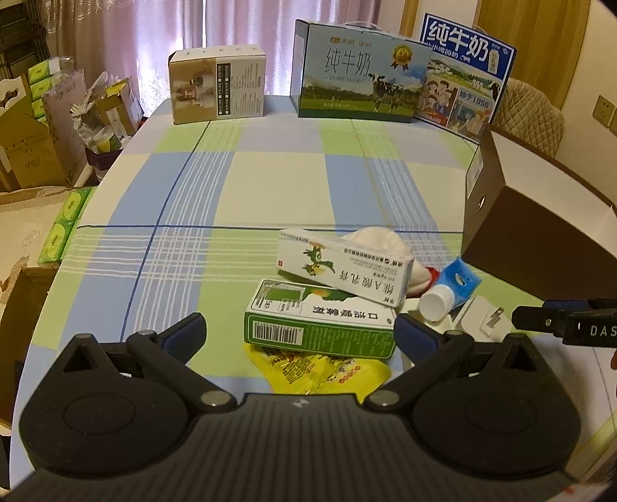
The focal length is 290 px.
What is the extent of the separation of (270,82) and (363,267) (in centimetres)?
144.3

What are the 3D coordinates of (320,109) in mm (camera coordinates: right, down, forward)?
(39, -279, 544)

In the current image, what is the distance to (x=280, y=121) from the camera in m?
0.532

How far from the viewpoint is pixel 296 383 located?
0.662 feet

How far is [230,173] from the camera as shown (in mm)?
399

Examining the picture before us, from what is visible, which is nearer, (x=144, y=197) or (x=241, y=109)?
(x=144, y=197)

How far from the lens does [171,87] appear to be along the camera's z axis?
1.426 ft

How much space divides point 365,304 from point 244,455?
19.0cm

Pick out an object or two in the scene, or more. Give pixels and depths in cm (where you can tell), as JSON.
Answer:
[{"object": "quilted chair", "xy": [528, 114], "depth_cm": 60.9}, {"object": "cream sock", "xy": [380, 241]}, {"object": "green medicine box", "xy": [319, 322], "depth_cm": 19.8}, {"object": "beige box", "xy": [217, 85], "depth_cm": 46.1}, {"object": "white medicine box", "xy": [343, 268], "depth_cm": 24.1}]

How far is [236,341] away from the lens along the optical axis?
0.237m

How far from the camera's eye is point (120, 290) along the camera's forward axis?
0.255m

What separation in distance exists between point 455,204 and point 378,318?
30.2cm

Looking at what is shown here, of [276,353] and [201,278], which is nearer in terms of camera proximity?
[276,353]

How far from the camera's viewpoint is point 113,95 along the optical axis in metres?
0.742

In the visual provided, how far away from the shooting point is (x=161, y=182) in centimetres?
37.4

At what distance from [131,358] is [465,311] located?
0.905 feet

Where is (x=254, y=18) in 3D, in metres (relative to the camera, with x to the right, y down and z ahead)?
(-0.230, -1.113, 1.079)
